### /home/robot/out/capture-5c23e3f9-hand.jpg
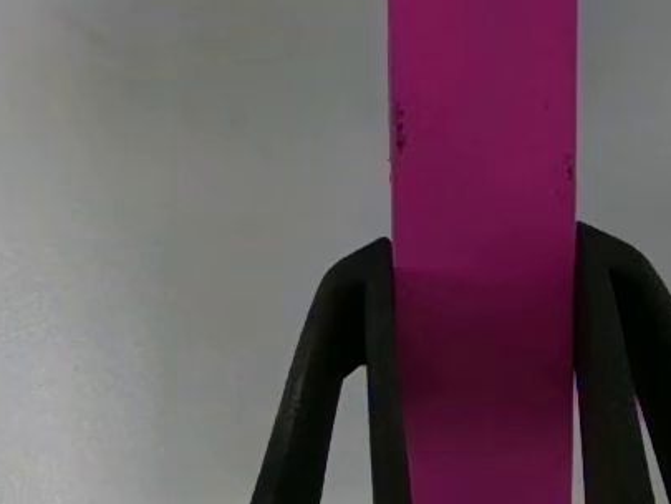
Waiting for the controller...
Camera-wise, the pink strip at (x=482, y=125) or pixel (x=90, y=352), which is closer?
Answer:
The pink strip at (x=482, y=125), I think.
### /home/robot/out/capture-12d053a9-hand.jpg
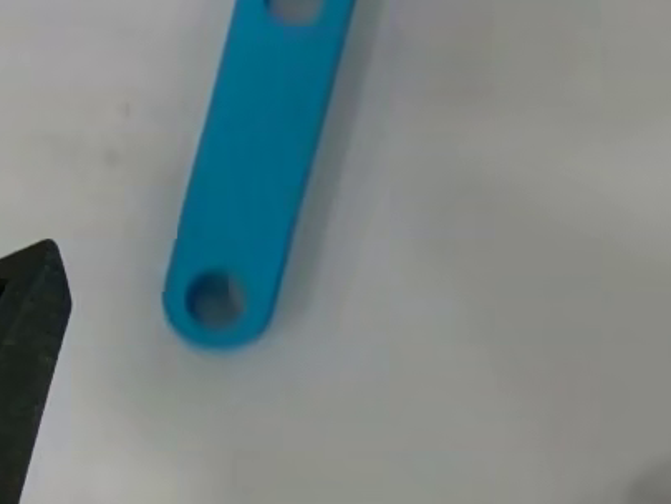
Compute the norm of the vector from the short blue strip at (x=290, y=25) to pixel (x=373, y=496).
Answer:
Around 7.7 centimetres, point to point.
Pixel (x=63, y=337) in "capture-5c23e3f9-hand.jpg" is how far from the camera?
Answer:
15.0 centimetres from the camera.
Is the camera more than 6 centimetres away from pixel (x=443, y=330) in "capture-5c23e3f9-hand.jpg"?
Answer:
Yes
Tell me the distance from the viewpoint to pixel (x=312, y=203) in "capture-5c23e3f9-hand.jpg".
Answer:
Its depth is about 14.7 centimetres.
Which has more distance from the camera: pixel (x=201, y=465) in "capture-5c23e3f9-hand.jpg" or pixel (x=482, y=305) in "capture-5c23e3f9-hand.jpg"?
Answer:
pixel (x=201, y=465) in "capture-5c23e3f9-hand.jpg"
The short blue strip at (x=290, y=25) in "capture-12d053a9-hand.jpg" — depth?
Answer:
I'd estimate 17.5 centimetres.
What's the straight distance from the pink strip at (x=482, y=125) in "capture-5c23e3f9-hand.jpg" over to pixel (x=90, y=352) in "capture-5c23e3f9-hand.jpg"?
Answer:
My estimate is 6.7 centimetres.
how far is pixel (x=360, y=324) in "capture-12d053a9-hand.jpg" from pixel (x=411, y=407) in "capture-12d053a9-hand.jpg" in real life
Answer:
My estimate is 1.6 centimetres.
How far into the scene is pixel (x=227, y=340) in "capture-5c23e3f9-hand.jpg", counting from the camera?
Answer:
Estimated at 14.9 centimetres.
